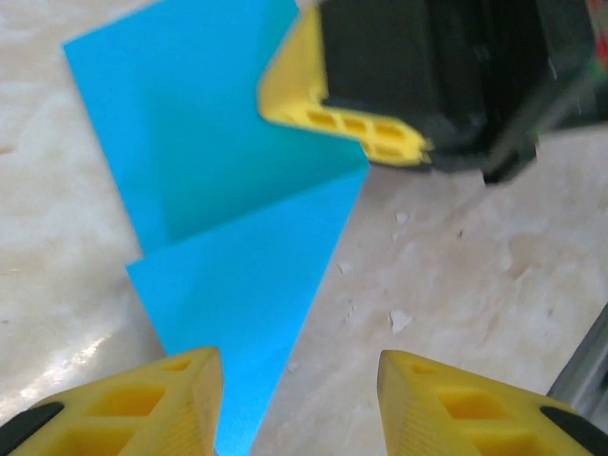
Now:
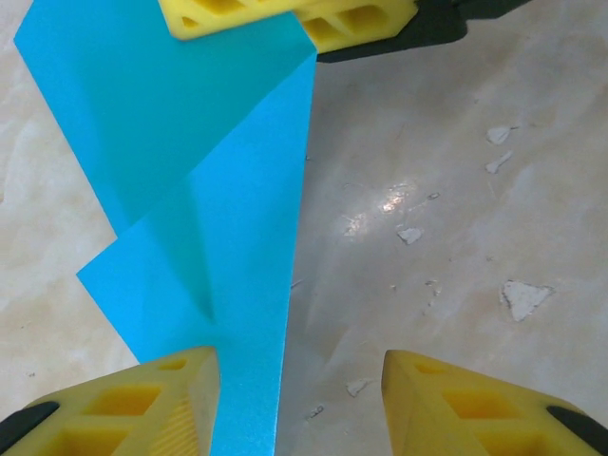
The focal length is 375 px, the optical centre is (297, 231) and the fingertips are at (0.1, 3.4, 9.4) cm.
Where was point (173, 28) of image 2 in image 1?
[268, 113]
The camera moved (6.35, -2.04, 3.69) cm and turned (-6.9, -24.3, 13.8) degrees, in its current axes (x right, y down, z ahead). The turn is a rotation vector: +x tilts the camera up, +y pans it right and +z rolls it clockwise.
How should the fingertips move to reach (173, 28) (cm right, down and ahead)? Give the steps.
Match in image 1: (268, 113)
Lens distortion: small
Corrected for the turn = (268, 113) rotated by (6.9, 24.3, -13.8) degrees = (397, 46)
Disparity in x = 397 - 173 = 224 px
Pixels from centre = 397 - 297 = 100 px
Depth = (focal length × move right - pixels from centre × move ahead) / disparity = (375 × 6.35 - 100 × 3.69) / 224 = (2381.25 - 369) / 224 = 2012.25 / 224 = 9.0 cm
Right of the camera = (x - centre x) × depth / focal length = (173 - 297) × 9.0 / 375 = -3.0 cm
Down from the camera = (y - centre y) × depth / focal length = (28 - 231) × 9.0 / 375 = -4.9 cm
From the fingertips = (right, down, depth) - fingertips = (-3.0, -4.9, 9.0) - (0.1, 3.4, 9.4) = (-3.1, -8.3, -0.4) cm
Between the fingers? no
